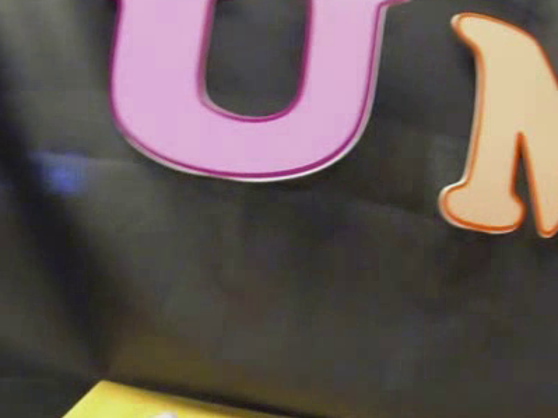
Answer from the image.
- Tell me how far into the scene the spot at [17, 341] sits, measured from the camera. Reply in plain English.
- The spot at [17, 341] is at a depth of 464 millimeters.
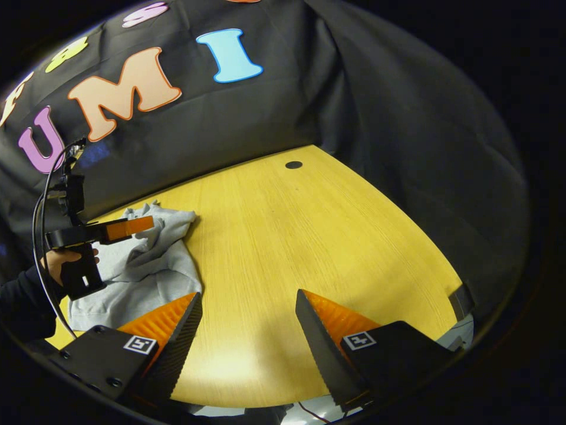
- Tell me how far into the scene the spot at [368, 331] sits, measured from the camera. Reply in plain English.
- The spot at [368, 331] is at a depth of 74 millimeters.
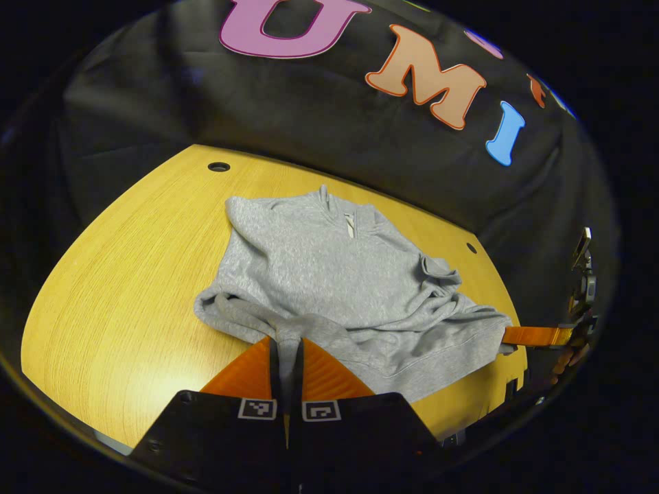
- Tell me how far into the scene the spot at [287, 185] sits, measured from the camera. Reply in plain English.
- The spot at [287, 185] is at a depth of 468 millimeters.
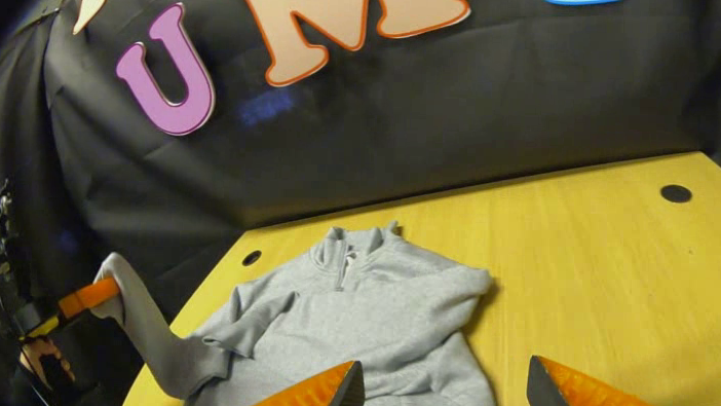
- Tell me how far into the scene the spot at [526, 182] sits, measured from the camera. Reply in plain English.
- The spot at [526, 182] is at a depth of 557 millimeters.
